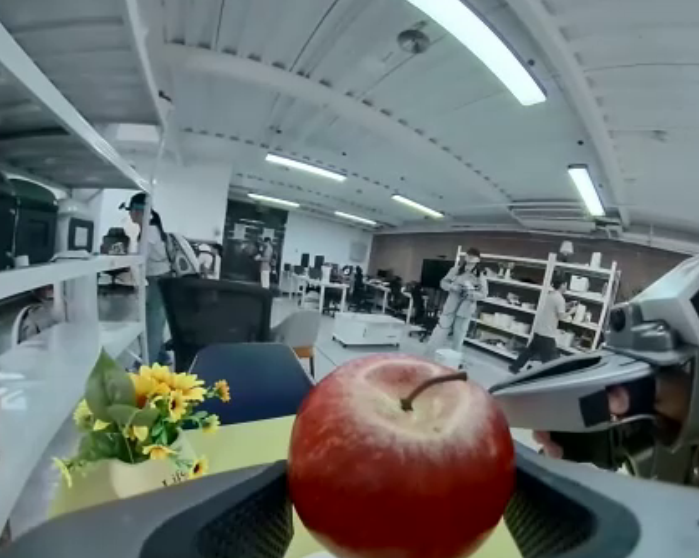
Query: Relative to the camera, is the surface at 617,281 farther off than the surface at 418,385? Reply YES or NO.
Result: YES
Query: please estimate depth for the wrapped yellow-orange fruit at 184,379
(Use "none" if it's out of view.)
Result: none
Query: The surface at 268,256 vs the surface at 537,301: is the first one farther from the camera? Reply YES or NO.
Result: YES
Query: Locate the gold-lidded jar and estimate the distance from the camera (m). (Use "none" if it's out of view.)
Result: none
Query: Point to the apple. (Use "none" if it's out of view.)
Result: 403,466
